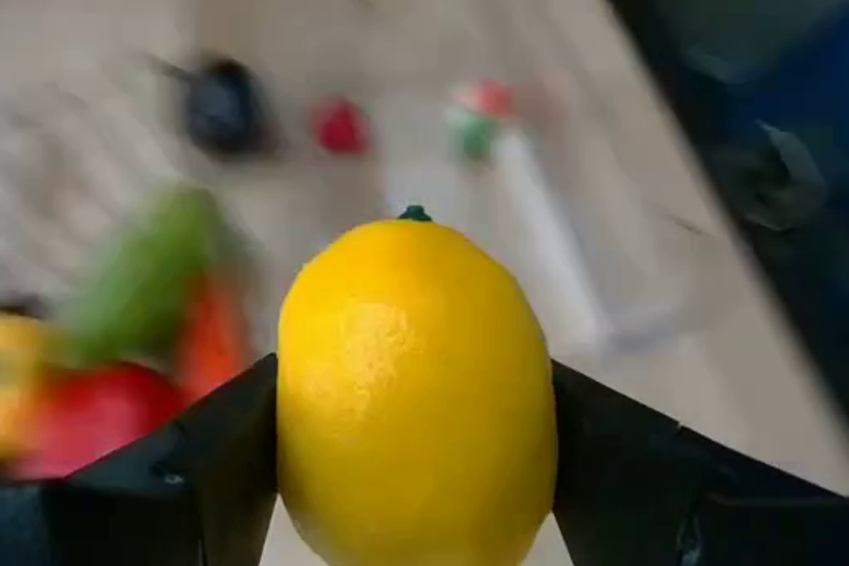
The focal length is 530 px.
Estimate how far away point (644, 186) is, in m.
0.33
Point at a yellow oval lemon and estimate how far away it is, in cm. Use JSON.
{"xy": [415, 397], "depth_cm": 7.8}
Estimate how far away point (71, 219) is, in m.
0.38
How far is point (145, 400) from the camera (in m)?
0.27
